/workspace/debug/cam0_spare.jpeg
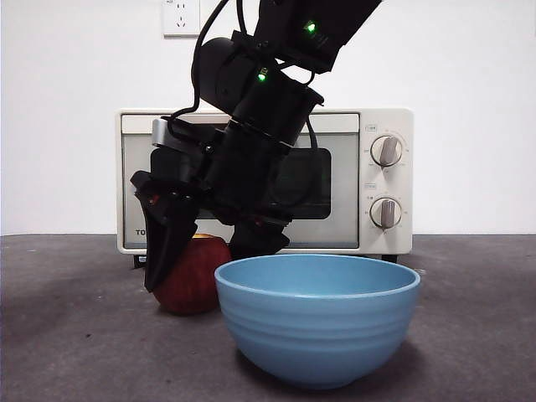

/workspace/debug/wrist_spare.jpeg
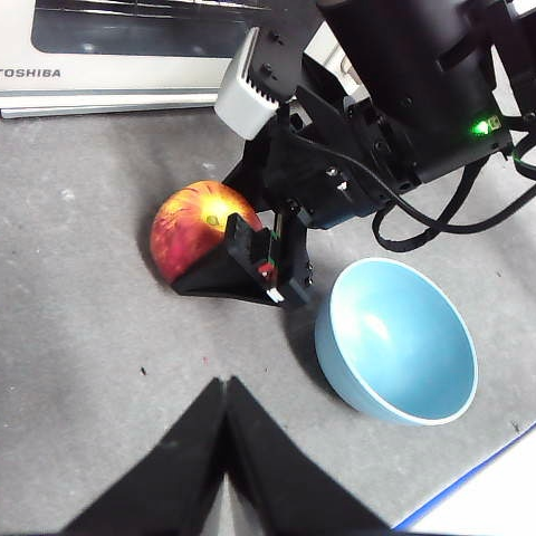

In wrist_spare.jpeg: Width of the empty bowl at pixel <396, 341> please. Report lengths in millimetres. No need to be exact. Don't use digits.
one hundred sixteen millimetres
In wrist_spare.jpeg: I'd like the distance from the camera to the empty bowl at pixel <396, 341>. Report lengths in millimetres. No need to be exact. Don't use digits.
four hundred four millimetres
